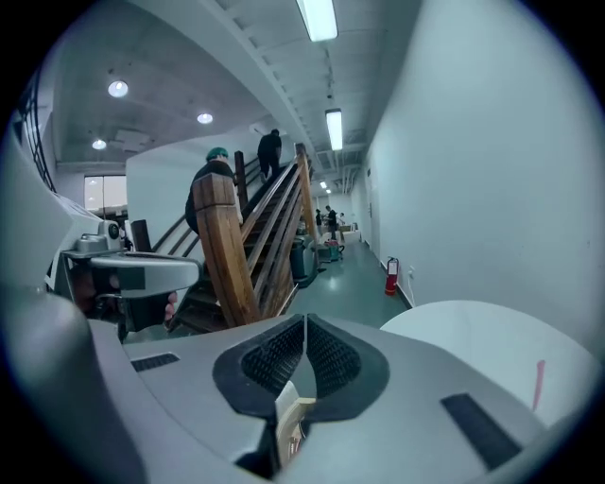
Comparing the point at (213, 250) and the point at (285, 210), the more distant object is the point at (285, 210).
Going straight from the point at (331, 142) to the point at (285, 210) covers 5 ft.
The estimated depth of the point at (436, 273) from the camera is 3 ft.
